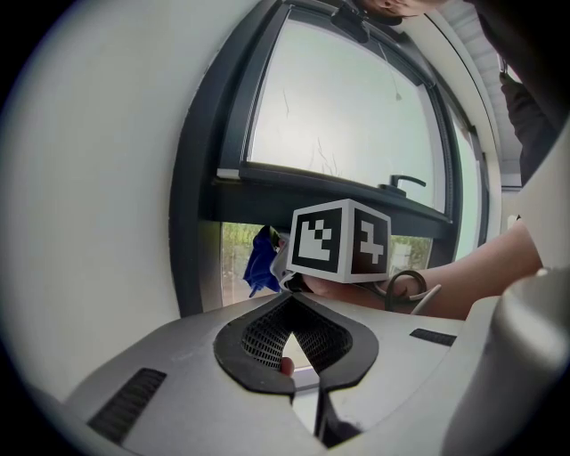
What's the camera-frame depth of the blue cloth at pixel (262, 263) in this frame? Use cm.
26.0 cm
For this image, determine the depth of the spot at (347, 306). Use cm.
8.3 cm
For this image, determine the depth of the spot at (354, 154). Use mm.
308 mm
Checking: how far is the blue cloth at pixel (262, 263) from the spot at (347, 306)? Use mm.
202 mm
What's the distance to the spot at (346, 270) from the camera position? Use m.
0.087 m
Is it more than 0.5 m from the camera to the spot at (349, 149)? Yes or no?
No
